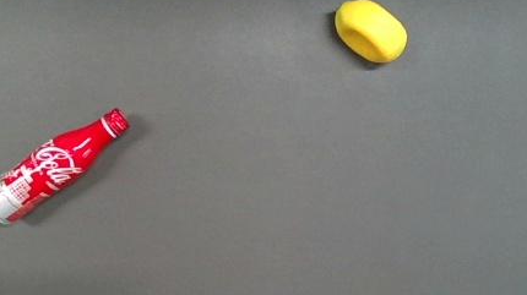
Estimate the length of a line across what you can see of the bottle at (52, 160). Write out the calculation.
Real span: about 5.2 cm
Edge pixels: (42, 144), (69, 184)
Span in the image = sqrt((69 - 42)^2 + (184 - 144)^2) = 48 px
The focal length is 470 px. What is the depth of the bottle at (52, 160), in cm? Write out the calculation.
Distance = focal length * real span / span in the image = 470 * 5.2 / 48 = 50.9 cm
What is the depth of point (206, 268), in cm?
59.7
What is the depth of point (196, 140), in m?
0.57
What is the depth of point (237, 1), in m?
0.55
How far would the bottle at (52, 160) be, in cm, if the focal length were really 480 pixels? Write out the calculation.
Distance = focal length * real span / span in the image = 480 * 5.2 / 48 = 52.0 cm
